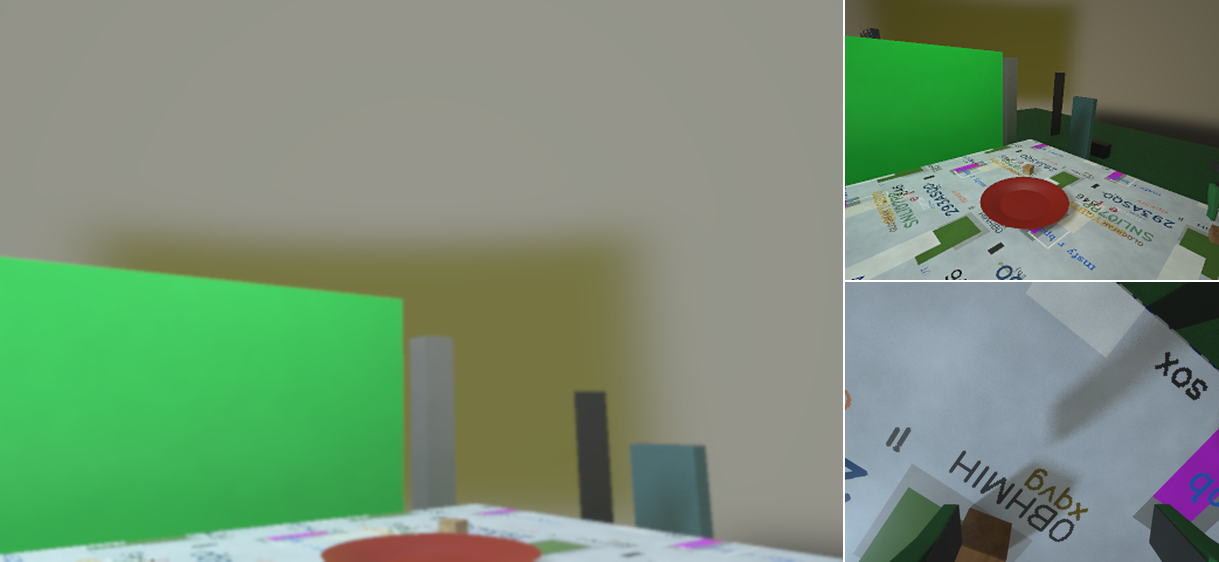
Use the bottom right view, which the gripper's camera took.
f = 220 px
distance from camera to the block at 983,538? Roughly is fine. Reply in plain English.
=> Around 112 millimetres.
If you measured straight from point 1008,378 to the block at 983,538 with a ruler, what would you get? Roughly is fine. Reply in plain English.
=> That's roughly 83 millimetres.
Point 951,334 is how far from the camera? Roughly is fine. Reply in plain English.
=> Estimated at 108 millimetres.
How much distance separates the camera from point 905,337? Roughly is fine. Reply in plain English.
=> The camera is 108 millimetres from point 905,337.
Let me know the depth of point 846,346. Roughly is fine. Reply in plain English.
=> Somewhere near 110 millimetres.
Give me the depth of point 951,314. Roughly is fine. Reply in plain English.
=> The camera is 106 millimetres from point 951,314.
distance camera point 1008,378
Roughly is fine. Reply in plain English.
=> 112 millimetres, roughly.
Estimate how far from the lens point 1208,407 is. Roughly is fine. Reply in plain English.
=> Somewhere near 114 millimetres.
